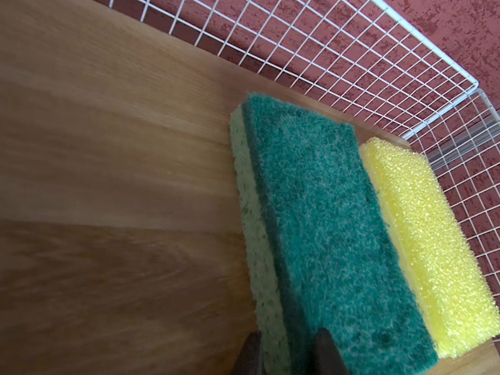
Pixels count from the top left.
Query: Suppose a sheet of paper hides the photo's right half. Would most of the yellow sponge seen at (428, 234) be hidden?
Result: yes
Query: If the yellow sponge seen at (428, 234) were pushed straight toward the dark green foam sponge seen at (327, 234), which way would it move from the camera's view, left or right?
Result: left
